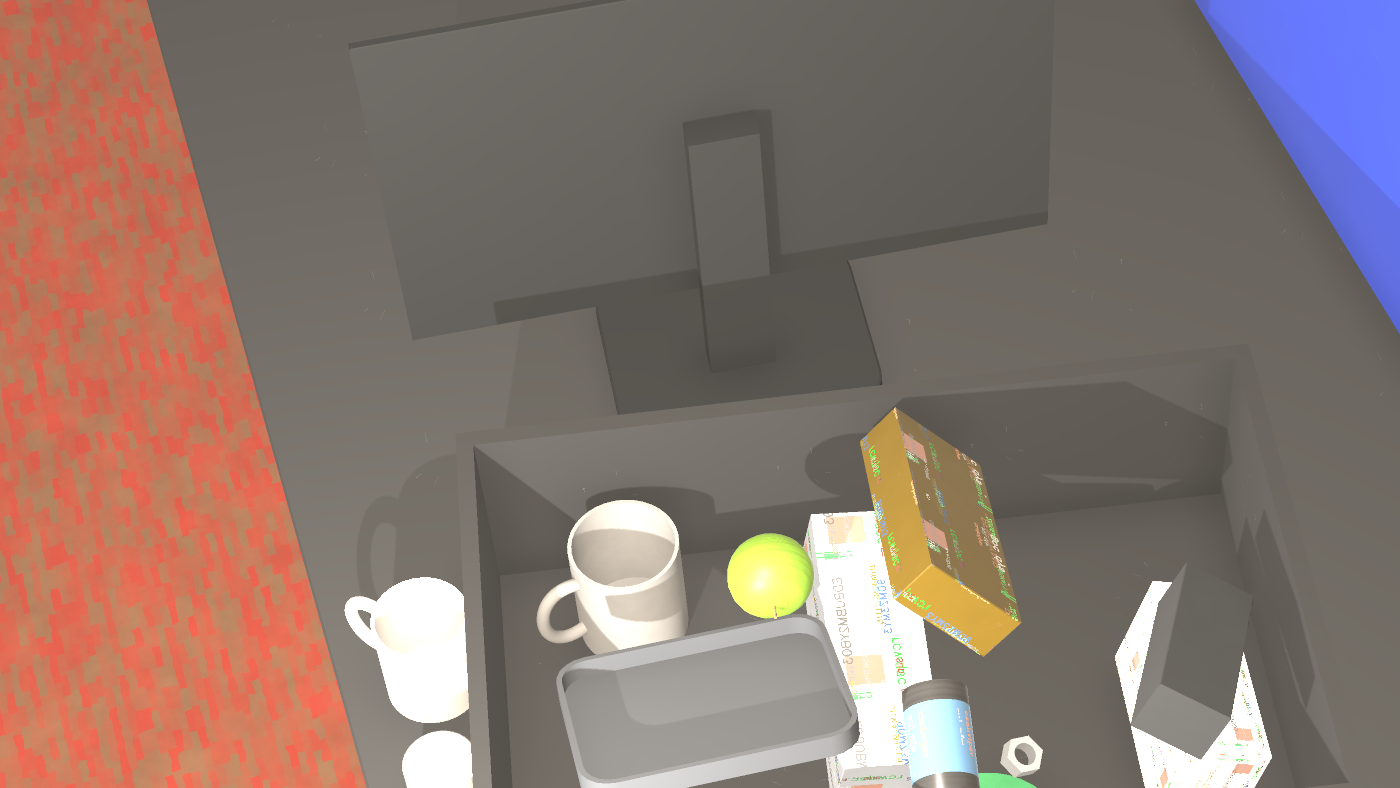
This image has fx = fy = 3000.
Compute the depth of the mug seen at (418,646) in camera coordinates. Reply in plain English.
233 centimeters, roughly.
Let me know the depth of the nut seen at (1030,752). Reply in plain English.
Somewhere near 220 centimeters.
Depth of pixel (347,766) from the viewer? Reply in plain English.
Approximately 318 centimeters.
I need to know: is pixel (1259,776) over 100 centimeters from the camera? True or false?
true
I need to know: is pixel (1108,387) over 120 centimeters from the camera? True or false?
true
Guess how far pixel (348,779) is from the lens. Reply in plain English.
The camera is 317 centimeters from pixel (348,779).
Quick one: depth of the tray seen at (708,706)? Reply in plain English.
I'd say 211 centimeters.
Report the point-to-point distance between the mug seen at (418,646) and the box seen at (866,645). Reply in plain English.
My estimate is 38 centimeters.
